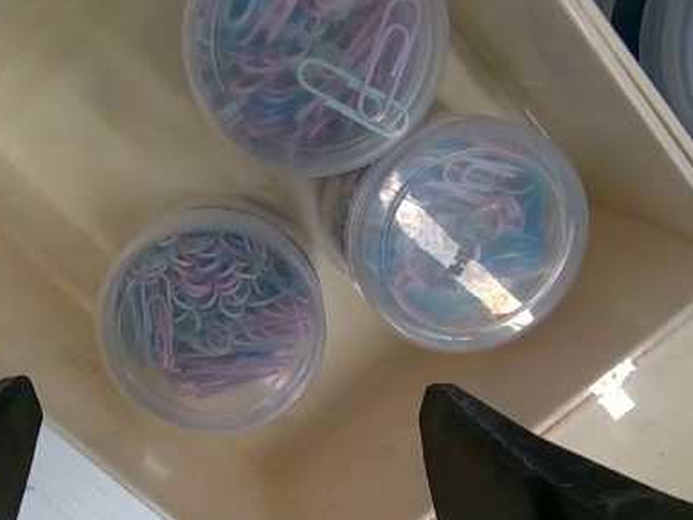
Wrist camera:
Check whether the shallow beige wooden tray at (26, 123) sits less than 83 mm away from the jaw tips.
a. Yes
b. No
b.
